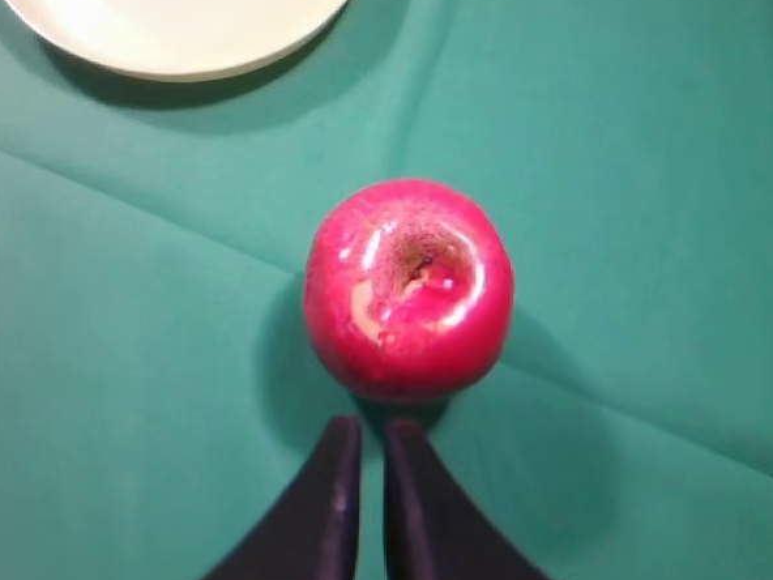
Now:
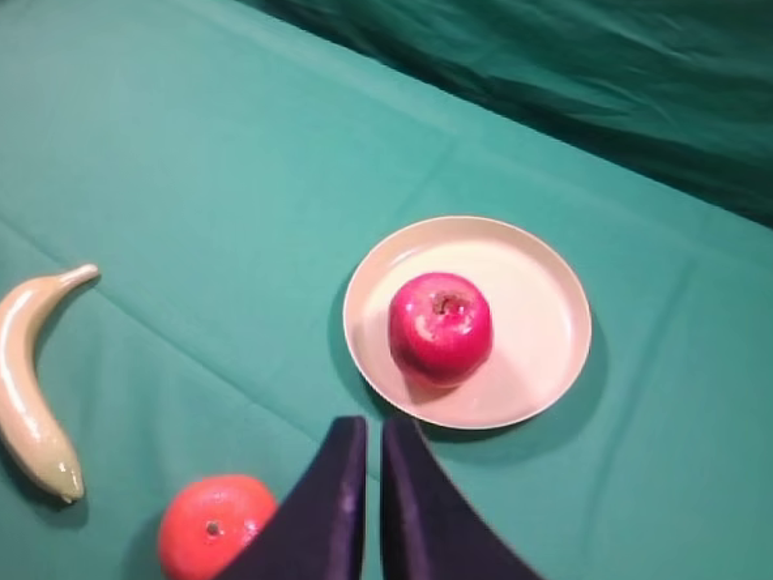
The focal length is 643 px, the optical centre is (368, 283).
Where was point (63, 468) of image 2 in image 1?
out of view
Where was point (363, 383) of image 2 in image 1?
[37, 40]
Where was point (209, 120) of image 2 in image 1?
out of view
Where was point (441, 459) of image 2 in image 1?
[173, 133]
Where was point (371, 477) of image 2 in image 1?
[62, 175]
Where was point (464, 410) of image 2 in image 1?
[199, 55]
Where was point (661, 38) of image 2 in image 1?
out of view
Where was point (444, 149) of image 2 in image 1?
out of view
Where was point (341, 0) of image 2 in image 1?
out of view
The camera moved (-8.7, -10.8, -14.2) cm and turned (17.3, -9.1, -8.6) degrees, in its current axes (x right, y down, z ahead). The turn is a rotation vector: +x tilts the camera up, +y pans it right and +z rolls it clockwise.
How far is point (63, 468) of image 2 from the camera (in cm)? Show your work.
In image 1: out of view, so can't triangulate
Depth by eye ≈ 43.7 cm
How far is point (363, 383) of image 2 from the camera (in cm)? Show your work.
In image 1: (37, 40)
Lens distortion: small
Corrected for the turn = (37, 40) rotated by (-17.3, 9.1, 8.6) degrees = (196, 219)
Disparity in x = 196 - 363 = -167 px
Pixels from centre = 196 - 368 = -172 px
Depth = (focal length × move right - pixels from centre × move ahead) / disparity = (643 × (-8.7) - (-172) × (-14.2)) / (-167) = (-5594.1 - 2442.4) / (-167) = -8036.5 / (-167) = 48.1 cm
